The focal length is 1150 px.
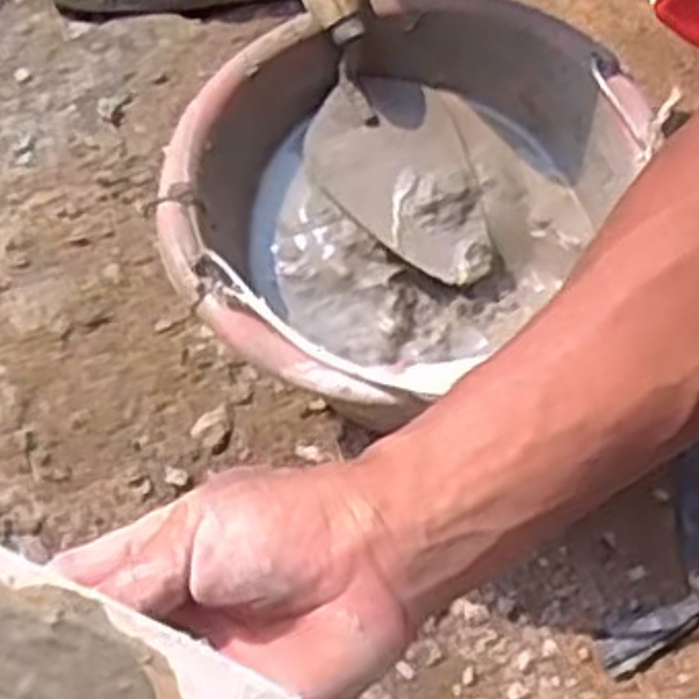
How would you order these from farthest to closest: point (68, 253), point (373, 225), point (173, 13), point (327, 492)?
point (173, 13) > point (68, 253) > point (373, 225) > point (327, 492)

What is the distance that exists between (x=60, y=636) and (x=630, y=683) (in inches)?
13.81

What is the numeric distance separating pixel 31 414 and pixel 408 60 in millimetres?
295

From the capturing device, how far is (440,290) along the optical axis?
2.055ft

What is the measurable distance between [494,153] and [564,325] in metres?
0.262

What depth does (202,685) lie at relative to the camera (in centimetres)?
35.7

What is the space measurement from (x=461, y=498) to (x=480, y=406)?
0.104ft

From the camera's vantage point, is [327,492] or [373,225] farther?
[373,225]

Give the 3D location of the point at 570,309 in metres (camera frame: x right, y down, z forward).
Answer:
(0.076, -0.014, 0.394)

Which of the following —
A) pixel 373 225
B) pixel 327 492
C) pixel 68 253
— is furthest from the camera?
pixel 68 253

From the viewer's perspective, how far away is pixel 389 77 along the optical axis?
0.635 metres

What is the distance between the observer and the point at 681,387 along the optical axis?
0.383 metres

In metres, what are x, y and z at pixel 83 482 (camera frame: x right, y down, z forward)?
(-0.148, 0.072, 0.664)

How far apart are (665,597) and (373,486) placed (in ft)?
0.988

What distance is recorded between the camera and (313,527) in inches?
14.55

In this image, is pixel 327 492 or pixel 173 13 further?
pixel 173 13

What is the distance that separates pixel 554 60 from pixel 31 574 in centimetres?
38.3

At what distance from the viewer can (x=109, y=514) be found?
0.658 m

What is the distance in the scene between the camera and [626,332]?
15.11 inches

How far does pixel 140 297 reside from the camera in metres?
0.712

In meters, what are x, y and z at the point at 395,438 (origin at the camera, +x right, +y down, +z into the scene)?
(0.016, 0.029, 0.390)

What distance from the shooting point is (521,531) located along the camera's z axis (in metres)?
0.385

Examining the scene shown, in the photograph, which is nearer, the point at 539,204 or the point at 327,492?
the point at 327,492
